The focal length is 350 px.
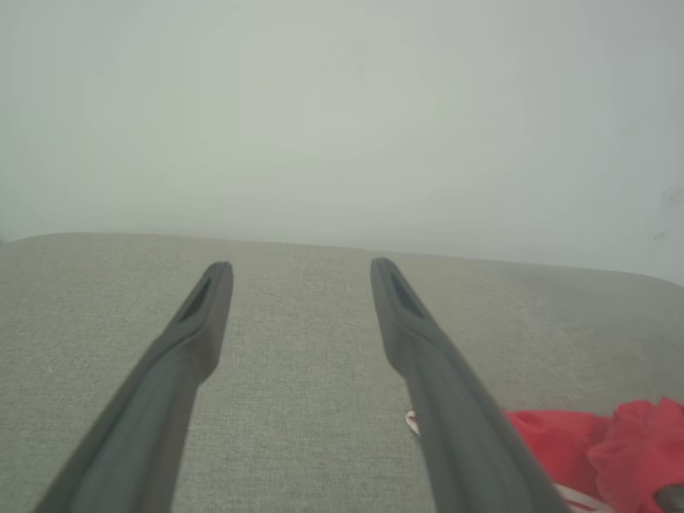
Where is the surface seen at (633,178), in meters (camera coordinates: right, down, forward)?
(0.589, -0.158, 0.725)

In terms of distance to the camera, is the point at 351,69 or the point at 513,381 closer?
the point at 513,381

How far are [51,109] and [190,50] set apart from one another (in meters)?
0.262

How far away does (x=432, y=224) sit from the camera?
0.721 meters

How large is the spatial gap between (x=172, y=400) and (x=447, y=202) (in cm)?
69.2

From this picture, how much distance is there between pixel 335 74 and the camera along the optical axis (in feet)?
1.856

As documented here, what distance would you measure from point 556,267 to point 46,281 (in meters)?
0.695

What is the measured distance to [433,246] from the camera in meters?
0.745

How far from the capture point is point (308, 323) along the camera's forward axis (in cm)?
35.6

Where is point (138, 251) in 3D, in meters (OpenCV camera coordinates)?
(-0.267, -0.007, 0.442)

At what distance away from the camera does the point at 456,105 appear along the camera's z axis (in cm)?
61.2

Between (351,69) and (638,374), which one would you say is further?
(351,69)

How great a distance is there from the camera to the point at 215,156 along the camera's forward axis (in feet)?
1.994

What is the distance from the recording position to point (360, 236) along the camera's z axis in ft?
2.346

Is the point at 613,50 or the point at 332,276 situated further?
the point at 613,50

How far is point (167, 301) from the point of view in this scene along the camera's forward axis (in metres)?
0.351

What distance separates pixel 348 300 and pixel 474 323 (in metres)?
0.141

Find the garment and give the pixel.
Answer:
(647, 441)
